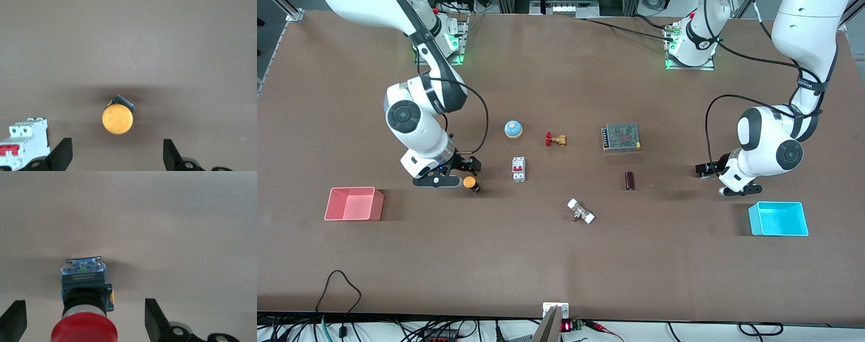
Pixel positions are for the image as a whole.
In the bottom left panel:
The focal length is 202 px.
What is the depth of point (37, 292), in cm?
18.8
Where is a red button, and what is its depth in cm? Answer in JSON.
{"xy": [84, 337], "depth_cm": 10.9}
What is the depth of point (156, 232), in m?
0.175
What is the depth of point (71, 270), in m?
0.165
